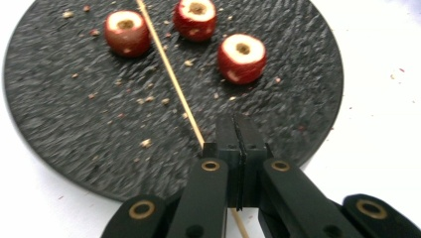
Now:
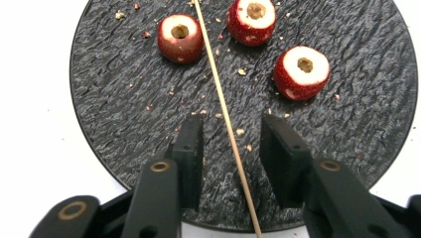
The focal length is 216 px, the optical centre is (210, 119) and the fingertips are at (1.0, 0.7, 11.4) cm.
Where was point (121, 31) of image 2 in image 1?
[68, 28]
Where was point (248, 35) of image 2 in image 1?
[191, 28]
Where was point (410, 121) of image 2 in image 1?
[341, 92]
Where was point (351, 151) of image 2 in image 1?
[294, 124]
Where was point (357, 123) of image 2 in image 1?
[297, 99]
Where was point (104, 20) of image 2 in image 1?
[50, 18]
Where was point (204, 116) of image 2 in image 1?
[150, 102]
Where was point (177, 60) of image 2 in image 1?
[124, 53]
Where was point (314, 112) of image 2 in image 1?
[257, 94]
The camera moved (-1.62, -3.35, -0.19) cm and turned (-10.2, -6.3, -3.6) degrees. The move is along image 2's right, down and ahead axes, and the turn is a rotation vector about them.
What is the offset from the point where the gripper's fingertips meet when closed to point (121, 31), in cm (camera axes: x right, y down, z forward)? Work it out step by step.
Same point in image 1: (68, 28)
Lens distortion: small
Without the rotation = (68, 28) rotated by (10.2, 6.3, 3.6) degrees = (95, -22)
Disparity in y = -22 − 31 = -53 px
Pixels from centre = -22 − 119 = -141 px
Depth = (focal length × move down − pixels from centre × move ahead) / disparity = (216 × (-3.35) − (-141) × (-0.19)) / (-53) = (-723.6 − 26.79) / (-53) = -750.39 / (-53) = 14.2 cm
Right of the camera = (x − centre x) × depth / focal length = (121 − 210) × 14.2 / 216 = -5.9 cm
Down from the camera = (y − centre y) × depth / focal length = (31 − 119) × 14.2 / 216 = -5.8 cm
From the fingertips = (right, down, depth) − fingertips = (-5.9, -5.8, 14.2) − (1.0, 0.7, 11.4) = (-6.9, -6.5, 2.8) cm
Would closing now pinch that exact spot? no
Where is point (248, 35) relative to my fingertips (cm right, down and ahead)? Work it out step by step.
Same point in image 1: (191, 28)
Lens distortion: small
Without the rotation = (191, 28) rotated by (10.2, 6.3, 3.6) degrees = (222, -22)
Disparity in y = -22 − 35 = -57 px
Pixels from centre = -22 − 119 = -141 px
Depth = (focal length × move down − pixels from centre × move ahead) / disparity = (216 × (-3.35) − (-141) × (-0.19)) / (-57) = (-723.6 − 26.79) / (-57) = -750.39 / (-57) = 13.2 cm
Right of the camera = (x − centre x) × depth / focal length = (248 − 210) × 13.2 / 216 = 2.3 cm
Down from the camera = (y − centre y) × depth / focal length = (35 − 119) × 13.2 / 216 = -5.1 cm
From the fingertips = (right, down, depth) − fingertips = (2.3, -5.1, 13.2) − (1.0, 0.7, 11.4) = (1.3, -5.8, 1.8) cm
Would closing now pinch that exact spot? no
